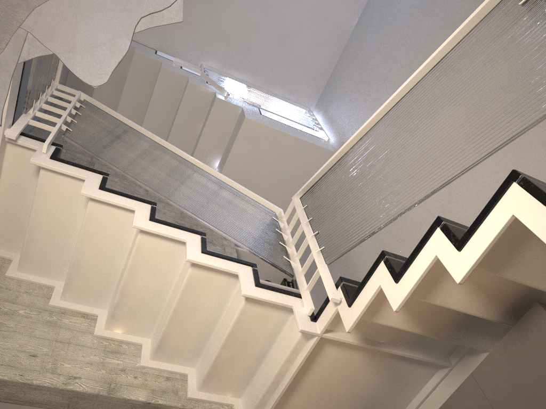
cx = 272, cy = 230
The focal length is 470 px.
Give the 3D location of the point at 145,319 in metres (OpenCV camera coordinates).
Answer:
(-0.78, 0.54, 2.89)

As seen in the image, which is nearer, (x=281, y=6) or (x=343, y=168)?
(x=343, y=168)

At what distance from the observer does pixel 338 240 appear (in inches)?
92.8

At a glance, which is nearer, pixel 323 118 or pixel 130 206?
pixel 130 206

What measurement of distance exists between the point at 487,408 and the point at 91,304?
2292 mm

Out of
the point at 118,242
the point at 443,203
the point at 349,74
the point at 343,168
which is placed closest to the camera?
the point at 343,168

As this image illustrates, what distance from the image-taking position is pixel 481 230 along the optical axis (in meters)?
1.58

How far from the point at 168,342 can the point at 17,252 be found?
47.5 inches

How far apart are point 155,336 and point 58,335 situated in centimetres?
54

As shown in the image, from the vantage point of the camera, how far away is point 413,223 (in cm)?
341

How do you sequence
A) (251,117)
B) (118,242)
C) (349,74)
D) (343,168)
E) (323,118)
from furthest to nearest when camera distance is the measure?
1. (323,118)
2. (349,74)
3. (251,117)
4. (118,242)
5. (343,168)

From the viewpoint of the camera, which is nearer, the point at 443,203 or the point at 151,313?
the point at 151,313

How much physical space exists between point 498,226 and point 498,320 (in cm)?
75

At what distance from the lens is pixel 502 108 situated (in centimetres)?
157

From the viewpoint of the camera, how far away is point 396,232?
357 cm

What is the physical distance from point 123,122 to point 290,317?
6.23 feet

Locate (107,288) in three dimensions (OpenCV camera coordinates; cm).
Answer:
(-102, 36, 293)

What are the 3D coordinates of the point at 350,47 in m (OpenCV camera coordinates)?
(0.89, -2.10, 5.43)

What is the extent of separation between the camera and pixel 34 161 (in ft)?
8.38

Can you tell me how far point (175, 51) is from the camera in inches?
211

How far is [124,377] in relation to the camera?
2689mm

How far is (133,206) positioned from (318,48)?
382cm

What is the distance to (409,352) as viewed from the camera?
2.58m
